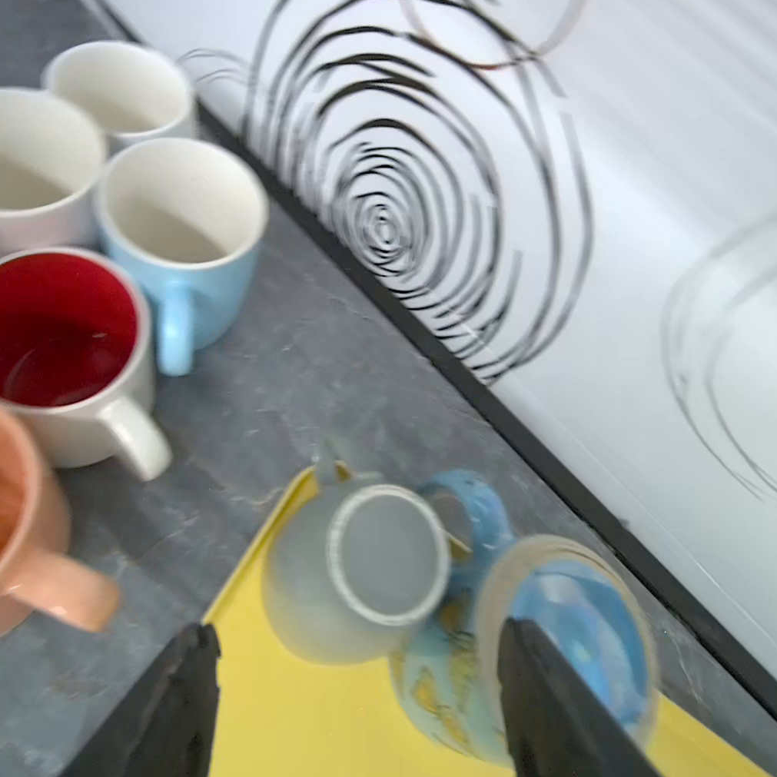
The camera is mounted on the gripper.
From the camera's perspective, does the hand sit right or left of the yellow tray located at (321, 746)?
Right.
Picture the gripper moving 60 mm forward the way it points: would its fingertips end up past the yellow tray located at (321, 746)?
No.
